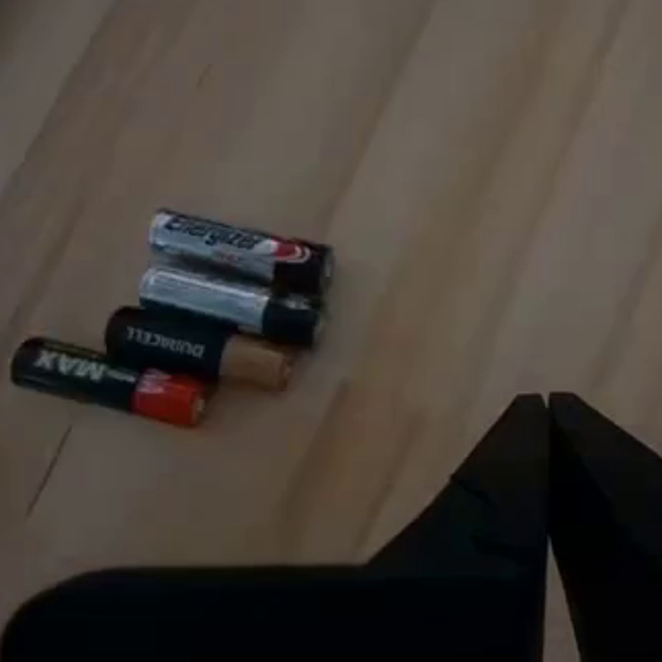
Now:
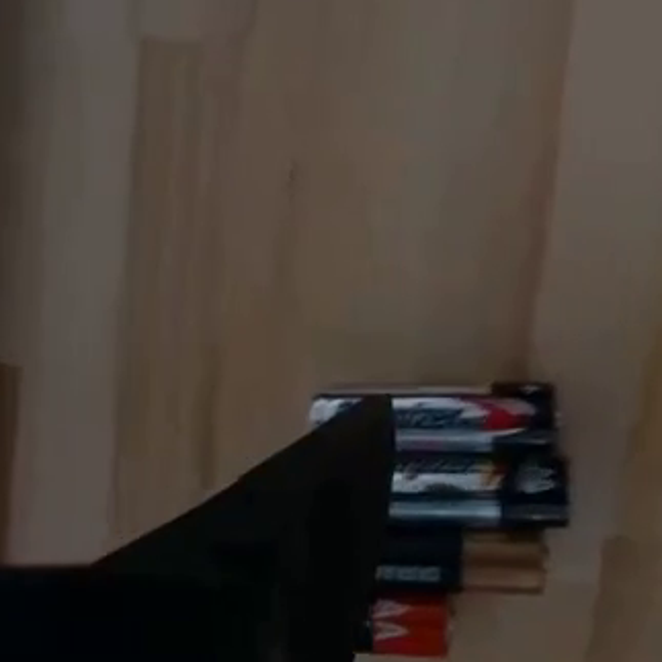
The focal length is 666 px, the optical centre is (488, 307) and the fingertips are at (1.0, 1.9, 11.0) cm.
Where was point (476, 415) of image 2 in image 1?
[270, 245]
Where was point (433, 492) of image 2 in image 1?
[221, 287]
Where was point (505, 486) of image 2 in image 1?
[273, 300]
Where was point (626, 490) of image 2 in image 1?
[364, 345]
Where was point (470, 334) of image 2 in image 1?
[287, 205]
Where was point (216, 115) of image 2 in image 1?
[165, 26]
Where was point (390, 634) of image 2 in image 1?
[149, 390]
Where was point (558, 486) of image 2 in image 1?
[312, 311]
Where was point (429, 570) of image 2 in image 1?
[195, 347]
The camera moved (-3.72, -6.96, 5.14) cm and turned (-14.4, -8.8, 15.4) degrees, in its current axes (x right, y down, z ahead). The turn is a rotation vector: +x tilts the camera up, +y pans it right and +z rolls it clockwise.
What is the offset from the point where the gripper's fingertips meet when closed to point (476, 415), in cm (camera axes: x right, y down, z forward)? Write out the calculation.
Match in image 1: (270, 245)
Lens distortion: small
With the camera's turn undone = (270, 245) rotated by (14.4, 8.8, -15.4) degrees = (340, 125)
Parallax in y = 125 - 415 = -290 px
Pixels from centre = 125 - 307 = -182 px
Depth = (focal length * move down - pixels from centre * move ahead) / parallax = (666 * (-6.96) - (-182) * 5.14) / (-290) = (-4635.36 - (-935.48)) / (-290) = -3699.88 / (-290) = 12.8 cm
Right of the camera = (x - centre x) * depth / focal length = (476 - 488) * 12.8 / 666 = -0.2 cm
Down from the camera = (y - centre y) * depth / focal length = (415 - 307) * 12.8 / 666 = 2.1 cm
From the fingertips = (right, down, depth) - fingertips = (-0.2, 2.1, 12.8) - (1.0, 1.9, 11.0) = (-1.2, 0.2, 1.8) cm
Would closing now pinch that exact spot? no
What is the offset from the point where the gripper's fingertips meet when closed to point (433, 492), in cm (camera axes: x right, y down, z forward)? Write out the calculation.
Match in image 1: (221, 287)
Lens distortion: small
With the camera's turn undone = (221, 287) rotated by (14.4, 8.8, -15.4) degrees = (310, 180)
Parallax in y = 180 - 492 = -312 px
Pixels from centre = 180 - 307 = -127 px
Depth = (focal length * move down - pixels from centre * move ahead) / parallax = (666 * (-6.96) - (-127) * 5.14) / (-312) = (-4635.36 - (-652.78)) / (-312) = -3982.58 / (-312) = 12.8 cm
Right of the camera = (x - centre x) * depth / focal length = (433 - 488) * 12.8 / 666 = -1.1 cm
Down from the camera = (y - centre y) * depth / focal length = (492 - 307) * 12.8 / 666 = 3.6 cm
From the fingertips = (right, down, depth) - fingertips = (-1.1, 3.6, 12.8) - (1.0, 1.9, 11.0) = (-2.1, 1.7, 1.8) cm
Would closing now pinch that exact spot? no
